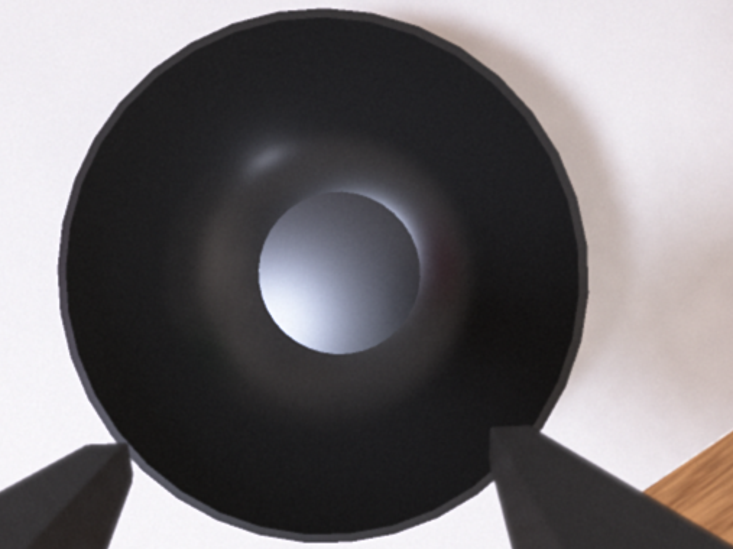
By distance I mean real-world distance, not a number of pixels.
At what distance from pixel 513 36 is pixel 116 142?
0.169 meters

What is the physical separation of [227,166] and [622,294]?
177 mm

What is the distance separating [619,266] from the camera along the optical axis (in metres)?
0.262

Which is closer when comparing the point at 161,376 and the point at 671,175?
the point at 161,376

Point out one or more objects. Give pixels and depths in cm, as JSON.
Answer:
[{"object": "bowl", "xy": [321, 273], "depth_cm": 26.8}]

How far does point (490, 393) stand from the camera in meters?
0.230

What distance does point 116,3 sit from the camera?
0.275 m

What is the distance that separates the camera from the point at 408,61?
0.699ft

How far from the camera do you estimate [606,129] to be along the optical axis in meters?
0.260

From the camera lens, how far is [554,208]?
0.674ft

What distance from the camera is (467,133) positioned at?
228mm

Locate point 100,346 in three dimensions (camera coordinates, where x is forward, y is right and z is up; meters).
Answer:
(0.220, -0.096, -0.026)

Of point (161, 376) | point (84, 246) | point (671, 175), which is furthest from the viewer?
point (671, 175)

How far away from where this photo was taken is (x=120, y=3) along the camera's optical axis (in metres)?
0.275

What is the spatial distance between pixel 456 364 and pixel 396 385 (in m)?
0.028

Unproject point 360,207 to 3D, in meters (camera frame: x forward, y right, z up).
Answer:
(0.266, -0.003, 0.029)

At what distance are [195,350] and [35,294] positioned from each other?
0.091 metres

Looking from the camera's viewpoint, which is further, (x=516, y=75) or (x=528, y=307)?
(x=516, y=75)
